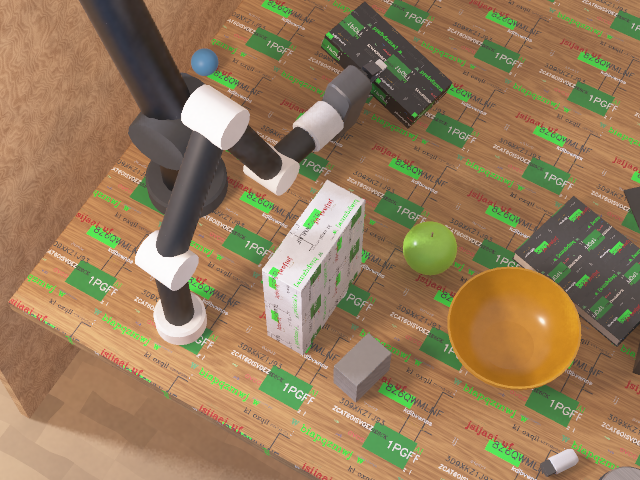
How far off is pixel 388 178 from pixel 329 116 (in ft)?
0.48

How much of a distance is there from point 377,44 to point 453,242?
32.6cm

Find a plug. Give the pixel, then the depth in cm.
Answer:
(559, 462), 162.6 cm

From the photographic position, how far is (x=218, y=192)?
1.80 m

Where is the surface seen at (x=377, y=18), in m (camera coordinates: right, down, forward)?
(0.086, -0.332, 1.849)

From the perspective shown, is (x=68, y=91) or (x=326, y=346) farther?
(x=68, y=91)

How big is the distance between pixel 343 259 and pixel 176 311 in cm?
23.5

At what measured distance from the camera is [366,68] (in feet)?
5.81

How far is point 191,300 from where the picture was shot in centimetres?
167.2

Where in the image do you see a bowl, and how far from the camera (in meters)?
(514, 328), 1.731 meters

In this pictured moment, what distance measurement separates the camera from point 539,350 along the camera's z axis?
1713 millimetres

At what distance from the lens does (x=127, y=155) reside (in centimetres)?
187.1

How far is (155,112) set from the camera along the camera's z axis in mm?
1626

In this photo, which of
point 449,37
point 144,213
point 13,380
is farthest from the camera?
point 13,380

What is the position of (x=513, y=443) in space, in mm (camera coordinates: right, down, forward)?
(260, 273, 1655)

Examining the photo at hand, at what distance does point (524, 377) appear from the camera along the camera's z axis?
1688mm

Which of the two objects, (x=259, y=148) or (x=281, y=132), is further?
(x=281, y=132)

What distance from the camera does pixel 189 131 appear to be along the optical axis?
65.02 inches

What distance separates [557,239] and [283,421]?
475 millimetres
